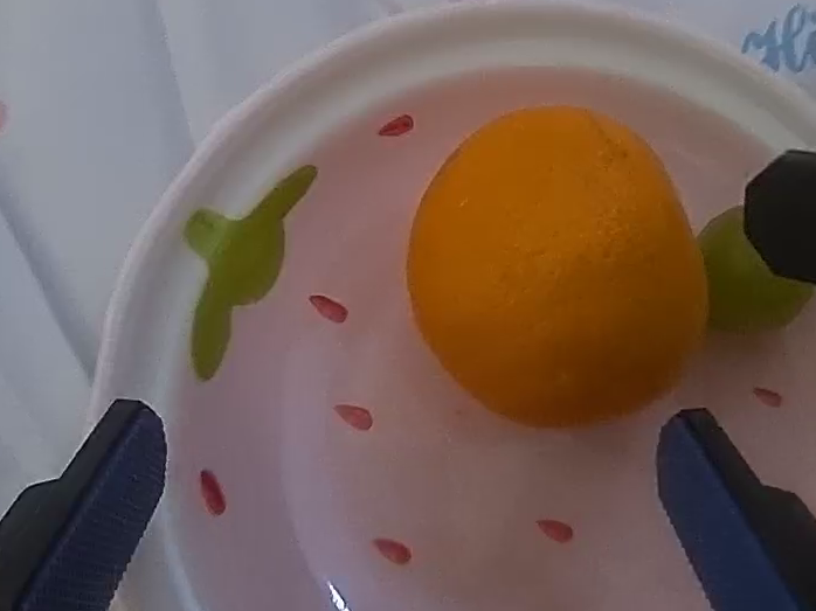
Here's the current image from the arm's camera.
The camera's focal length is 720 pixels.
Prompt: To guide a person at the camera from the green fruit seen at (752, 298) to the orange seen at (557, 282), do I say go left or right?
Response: Left

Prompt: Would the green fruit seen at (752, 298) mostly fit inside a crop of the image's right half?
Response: Yes

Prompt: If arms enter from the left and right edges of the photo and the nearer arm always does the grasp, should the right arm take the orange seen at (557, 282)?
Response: Yes

